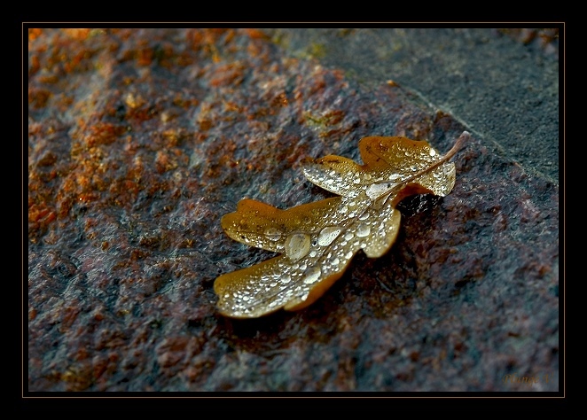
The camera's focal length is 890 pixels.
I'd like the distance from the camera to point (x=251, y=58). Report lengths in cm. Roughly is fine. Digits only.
26
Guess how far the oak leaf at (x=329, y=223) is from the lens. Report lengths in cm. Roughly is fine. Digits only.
19
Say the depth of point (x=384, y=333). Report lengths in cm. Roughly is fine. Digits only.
18
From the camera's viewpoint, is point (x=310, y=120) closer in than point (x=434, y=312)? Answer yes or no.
no
